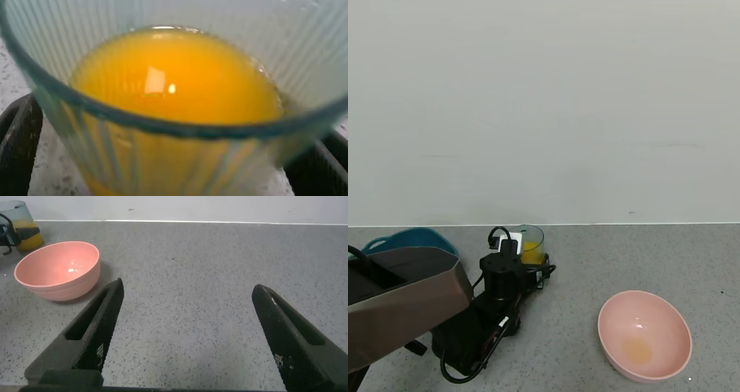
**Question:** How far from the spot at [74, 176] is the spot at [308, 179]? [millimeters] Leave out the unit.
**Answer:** 101

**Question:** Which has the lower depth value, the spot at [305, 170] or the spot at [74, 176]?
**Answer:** spot at [305, 170]

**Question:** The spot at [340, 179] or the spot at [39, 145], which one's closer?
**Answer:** spot at [340, 179]

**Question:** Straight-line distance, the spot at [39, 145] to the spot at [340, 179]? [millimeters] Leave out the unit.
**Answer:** 132

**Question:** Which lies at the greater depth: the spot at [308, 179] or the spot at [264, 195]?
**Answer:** spot at [264, 195]

